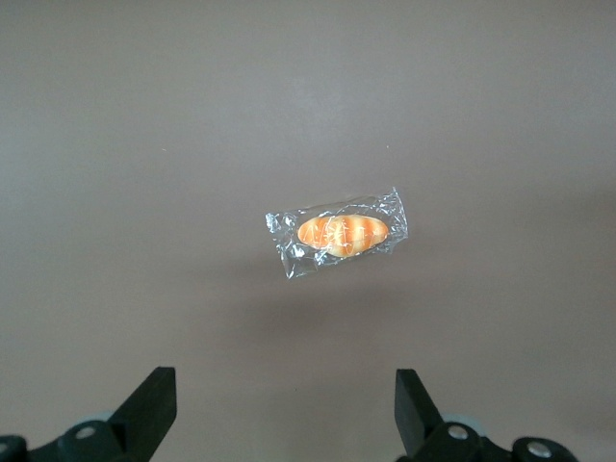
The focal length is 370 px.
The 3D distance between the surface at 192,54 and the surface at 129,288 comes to 379 mm.
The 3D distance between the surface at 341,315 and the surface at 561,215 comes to 377 mm.
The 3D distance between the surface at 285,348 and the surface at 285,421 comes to 132 mm.
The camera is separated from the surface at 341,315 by 607 mm.
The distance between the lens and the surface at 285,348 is 618 mm.
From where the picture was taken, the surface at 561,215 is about 575 mm away.
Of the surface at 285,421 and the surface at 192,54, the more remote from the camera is the surface at 285,421.
